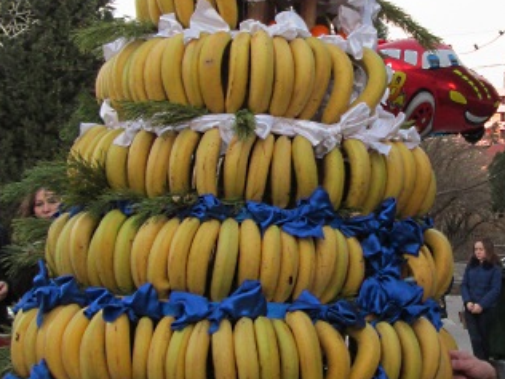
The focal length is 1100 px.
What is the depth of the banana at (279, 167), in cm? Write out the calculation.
Edges: (281, 136), (280, 207)
Physical span ≈ 16.4 cm
Span in pixels = √((281 − 280)² + (207 − 136)²) = 71 px
Distance from the camera = focal length × physical span ÷ span in pixels = 1100 × 16.4 ÷ 71 = 254.1 cm
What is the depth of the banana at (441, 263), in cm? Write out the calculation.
Edges: (432, 227), (443, 297)
Physical span ≈ 18.0 cm
Span in pixels = √((443 − 432)² + (297 − 227)²) = 71 px
Distance from the camera = focal length × physical span ÷ span in pixels = 1100 × 18.0 ÷ 71 = 278.9 cm
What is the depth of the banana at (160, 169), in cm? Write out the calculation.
Edges: (162, 134), (154, 197)
Physical span ≈ 14.6 cm
Span in pixels = √((162 − 154)² + (197 − 134)²) = 64 px
Distance from the camera = focal length × physical span ÷ span in pixels = 1100 × 14.6 ÷ 64 = 250.9 cm
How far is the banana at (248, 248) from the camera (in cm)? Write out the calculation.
Edges: (251, 219), (248, 280)
Physical span ≈ 13.3 cm
Span in pixels = √((251 − 248)² + (280 − 219)²) = 61 px
Distance from the camera = focal length × physical span ÷ span in pixels = 1100 × 13.3 ÷ 61 = 239.8 cm
